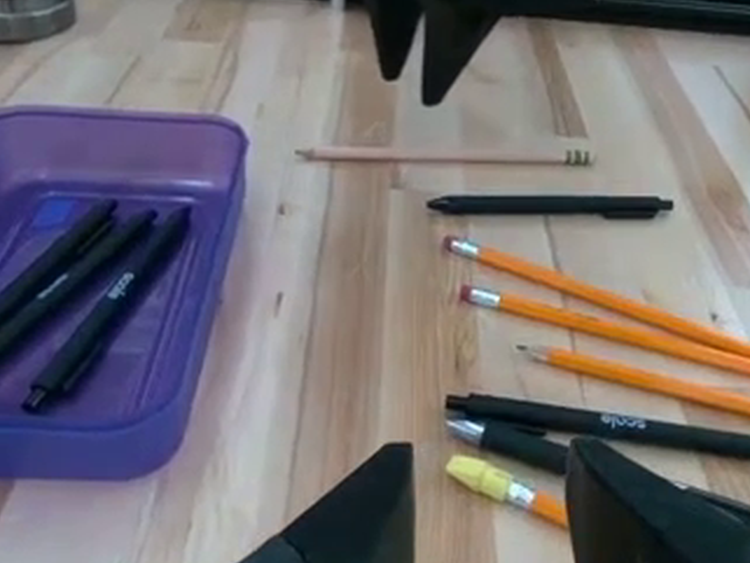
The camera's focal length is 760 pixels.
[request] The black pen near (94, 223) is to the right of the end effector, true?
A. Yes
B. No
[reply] B.
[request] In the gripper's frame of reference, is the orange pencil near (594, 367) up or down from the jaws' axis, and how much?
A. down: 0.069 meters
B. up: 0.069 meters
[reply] A.
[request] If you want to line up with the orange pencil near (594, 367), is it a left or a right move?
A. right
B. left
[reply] A.
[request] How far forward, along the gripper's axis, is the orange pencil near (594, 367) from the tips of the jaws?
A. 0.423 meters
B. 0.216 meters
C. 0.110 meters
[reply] B.
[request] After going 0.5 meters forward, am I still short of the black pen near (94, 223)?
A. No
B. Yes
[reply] A.
